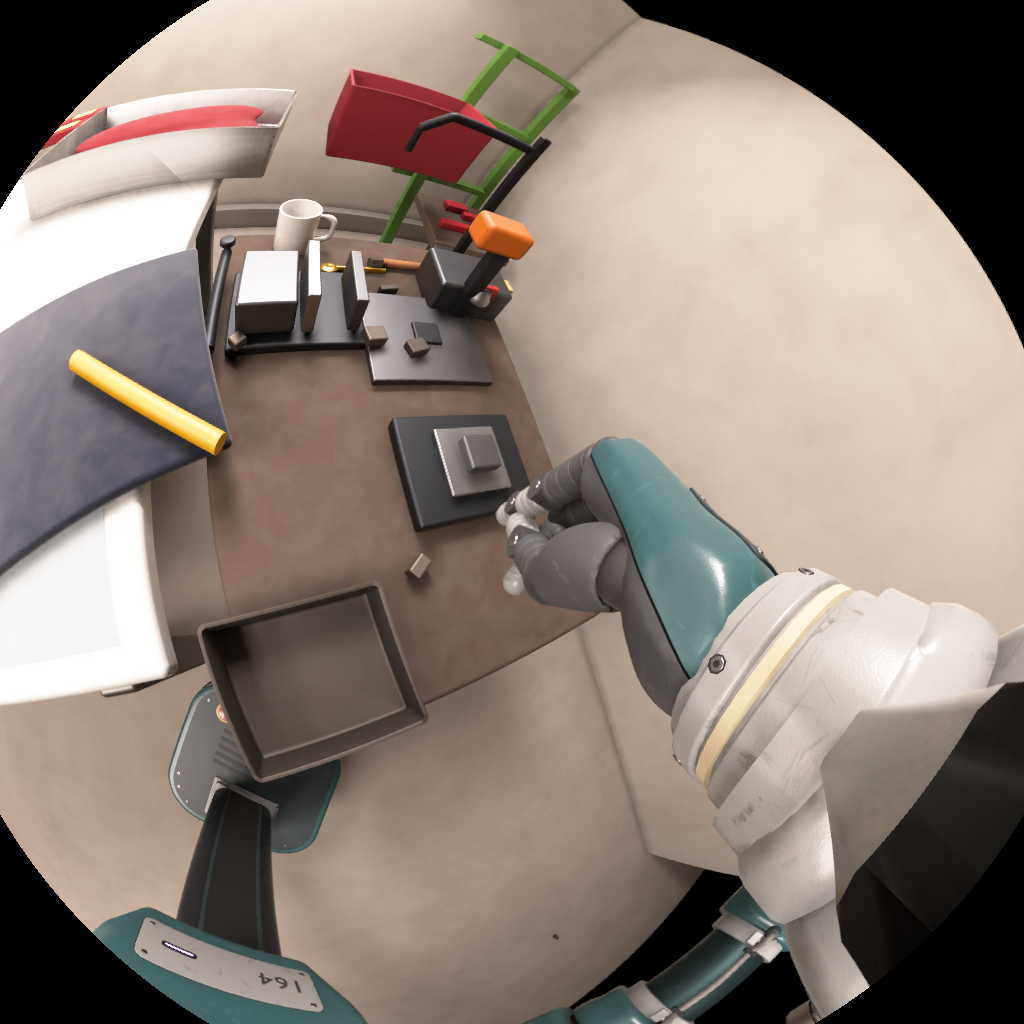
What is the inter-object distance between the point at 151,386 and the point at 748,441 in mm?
1215

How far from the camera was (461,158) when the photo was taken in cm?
64.6

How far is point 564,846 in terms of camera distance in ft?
3.529

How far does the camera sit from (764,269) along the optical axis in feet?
2.131

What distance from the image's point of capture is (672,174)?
72.3 cm

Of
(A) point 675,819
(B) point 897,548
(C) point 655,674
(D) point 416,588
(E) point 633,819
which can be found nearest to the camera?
(C) point 655,674

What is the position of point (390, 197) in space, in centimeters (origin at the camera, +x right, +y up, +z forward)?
(-65.2, 168.8, 132.1)

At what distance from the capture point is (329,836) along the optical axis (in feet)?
2.226

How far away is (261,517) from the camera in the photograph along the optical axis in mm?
347

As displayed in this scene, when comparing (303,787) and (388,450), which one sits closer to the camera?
(388,450)

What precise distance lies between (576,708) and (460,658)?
1.160 m

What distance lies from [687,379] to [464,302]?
0.712 meters

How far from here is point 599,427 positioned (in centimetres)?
122.7

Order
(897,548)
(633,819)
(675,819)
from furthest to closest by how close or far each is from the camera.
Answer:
(633,819), (675,819), (897,548)

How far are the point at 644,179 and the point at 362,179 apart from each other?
1.365m

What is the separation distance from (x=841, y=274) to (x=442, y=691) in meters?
1.249

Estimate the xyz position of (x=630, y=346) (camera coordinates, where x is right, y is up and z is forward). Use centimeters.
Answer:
(39.2, 54.8, 105.7)

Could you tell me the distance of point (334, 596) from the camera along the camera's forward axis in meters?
0.323

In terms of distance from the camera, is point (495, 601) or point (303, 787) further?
point (303, 787)

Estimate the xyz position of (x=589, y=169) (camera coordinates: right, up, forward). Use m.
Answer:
(0.307, 1.357, 0.934)

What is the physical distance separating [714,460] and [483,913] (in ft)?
6.232

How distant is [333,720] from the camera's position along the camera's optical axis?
322mm

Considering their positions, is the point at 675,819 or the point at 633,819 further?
the point at 633,819
